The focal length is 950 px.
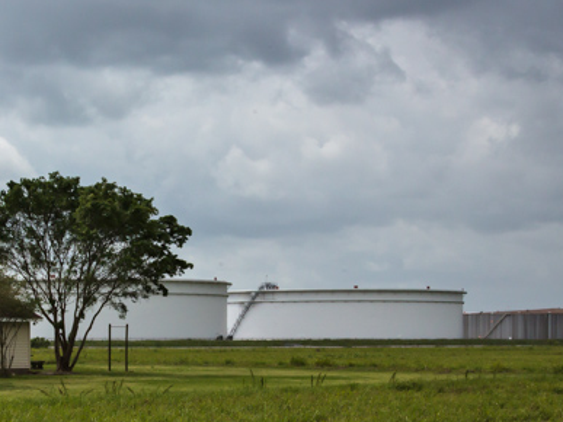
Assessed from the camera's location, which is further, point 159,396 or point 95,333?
point 95,333

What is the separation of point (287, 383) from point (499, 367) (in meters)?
13.0

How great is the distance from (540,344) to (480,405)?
6352 cm

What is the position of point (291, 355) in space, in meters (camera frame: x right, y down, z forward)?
(0.57, 8.24, 53.86)

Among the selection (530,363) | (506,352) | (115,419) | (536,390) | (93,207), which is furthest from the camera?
(506,352)

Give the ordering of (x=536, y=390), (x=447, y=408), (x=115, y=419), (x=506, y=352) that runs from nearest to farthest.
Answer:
(x=115, y=419) < (x=447, y=408) < (x=536, y=390) < (x=506, y=352)

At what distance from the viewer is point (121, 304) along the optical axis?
41709mm

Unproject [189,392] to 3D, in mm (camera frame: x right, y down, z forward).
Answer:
(-2318, 4596, 23759)

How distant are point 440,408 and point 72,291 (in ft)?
84.0

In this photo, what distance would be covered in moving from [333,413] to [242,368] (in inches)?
903

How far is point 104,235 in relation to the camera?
39.0 meters

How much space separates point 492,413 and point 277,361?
28.8 m

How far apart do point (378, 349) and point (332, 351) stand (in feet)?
14.9

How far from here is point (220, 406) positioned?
18.5m

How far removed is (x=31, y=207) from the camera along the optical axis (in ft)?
127

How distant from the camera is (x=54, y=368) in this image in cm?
4112

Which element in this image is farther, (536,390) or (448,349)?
(448,349)

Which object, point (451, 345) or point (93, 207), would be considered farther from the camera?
point (451, 345)

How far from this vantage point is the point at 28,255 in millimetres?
39117

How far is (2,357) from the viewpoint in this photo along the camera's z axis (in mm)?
36821

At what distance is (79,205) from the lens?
38313 millimetres

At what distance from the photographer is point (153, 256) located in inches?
1596

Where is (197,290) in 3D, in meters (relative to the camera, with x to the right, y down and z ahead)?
(-6.98, 6.56, 77.99)
